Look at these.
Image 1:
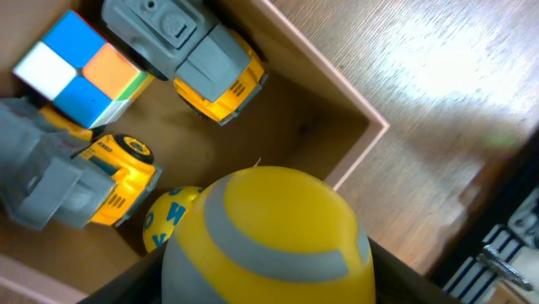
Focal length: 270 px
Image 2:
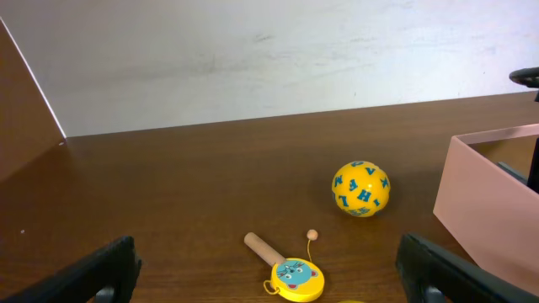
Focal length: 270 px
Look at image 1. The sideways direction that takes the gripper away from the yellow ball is right.
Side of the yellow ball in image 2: right.
